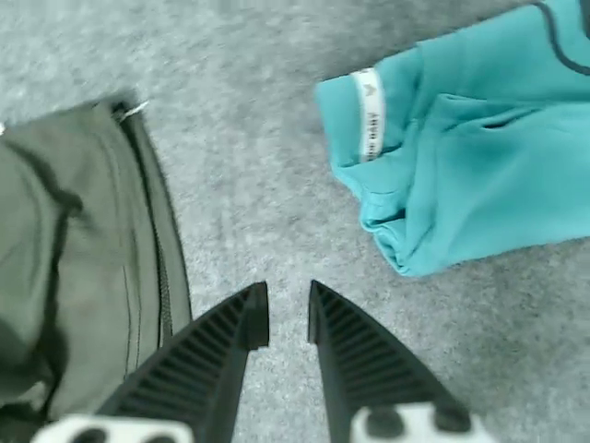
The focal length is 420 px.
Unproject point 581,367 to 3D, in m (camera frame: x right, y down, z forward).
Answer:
(0.170, 0.086, 0.247)

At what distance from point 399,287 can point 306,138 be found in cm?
10.1

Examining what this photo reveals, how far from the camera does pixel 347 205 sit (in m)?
0.234

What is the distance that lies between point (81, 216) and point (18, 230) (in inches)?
1.31

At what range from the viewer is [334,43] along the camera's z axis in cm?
21.8

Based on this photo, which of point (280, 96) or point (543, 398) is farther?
point (543, 398)

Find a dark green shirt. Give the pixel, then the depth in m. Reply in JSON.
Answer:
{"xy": [75, 268], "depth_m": 0.239}

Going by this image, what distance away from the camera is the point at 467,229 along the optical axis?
8.31 inches

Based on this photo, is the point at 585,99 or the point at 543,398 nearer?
the point at 585,99

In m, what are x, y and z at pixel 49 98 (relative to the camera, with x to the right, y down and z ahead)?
(-0.135, -0.069, 0.231)

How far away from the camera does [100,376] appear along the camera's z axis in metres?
0.256

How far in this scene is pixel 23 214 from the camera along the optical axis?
229 millimetres

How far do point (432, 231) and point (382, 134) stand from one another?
0.057 m

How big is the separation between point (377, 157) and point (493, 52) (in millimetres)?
73

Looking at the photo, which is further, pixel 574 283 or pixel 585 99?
pixel 574 283

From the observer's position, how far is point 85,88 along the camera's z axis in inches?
8.99

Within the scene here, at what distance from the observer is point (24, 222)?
22.9 cm

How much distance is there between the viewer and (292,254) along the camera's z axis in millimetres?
241
